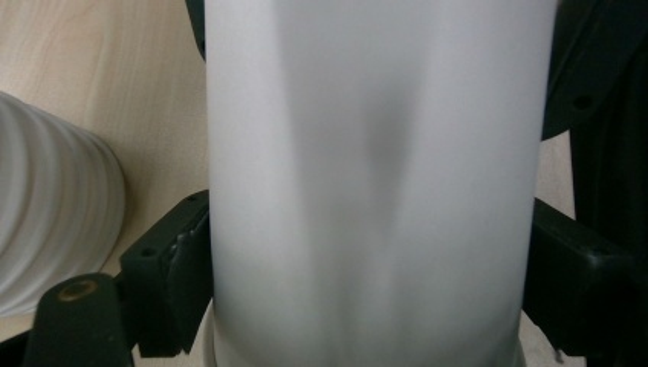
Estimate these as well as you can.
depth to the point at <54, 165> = 12cm
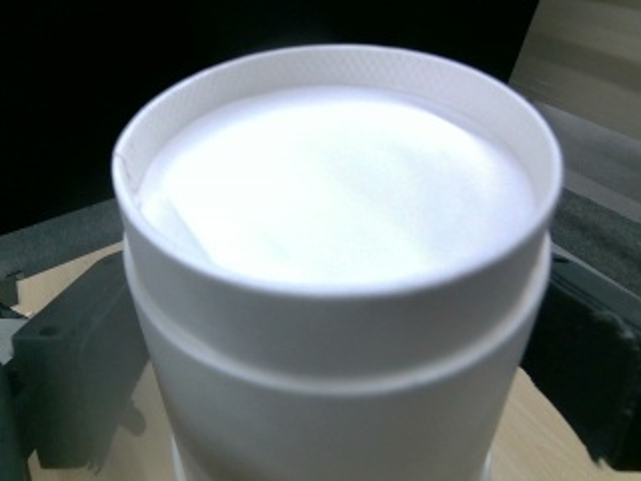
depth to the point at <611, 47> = 136cm
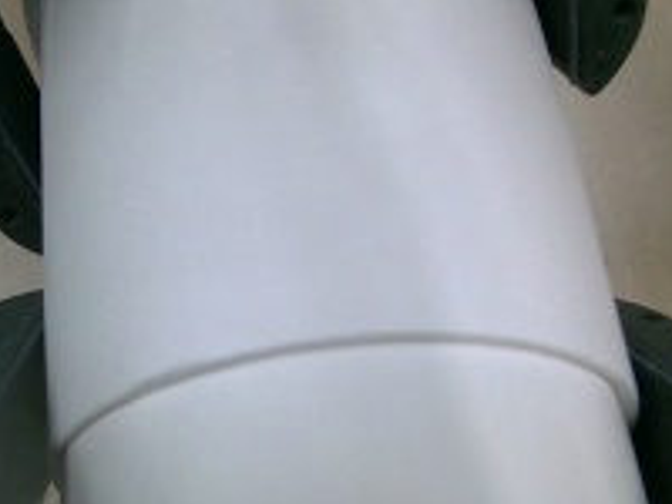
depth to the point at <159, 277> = 6cm
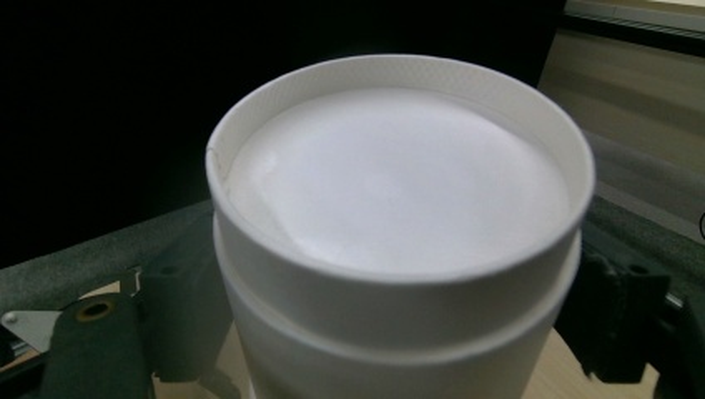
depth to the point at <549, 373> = 36cm
